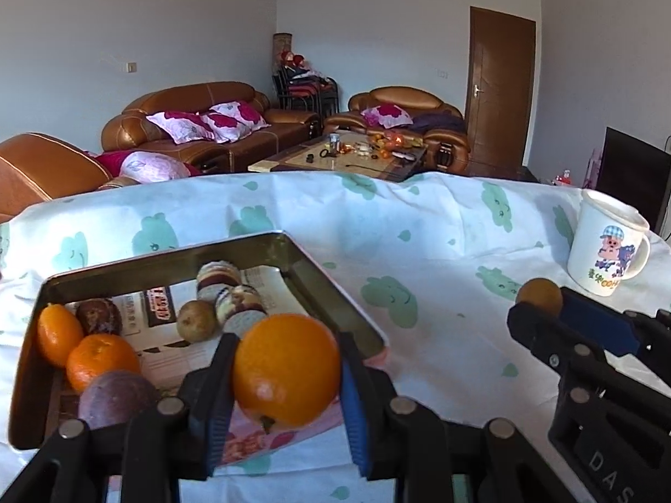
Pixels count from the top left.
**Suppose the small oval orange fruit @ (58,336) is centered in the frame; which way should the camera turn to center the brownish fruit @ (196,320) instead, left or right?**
right

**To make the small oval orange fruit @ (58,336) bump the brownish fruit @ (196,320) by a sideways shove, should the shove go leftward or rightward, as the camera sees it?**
rightward

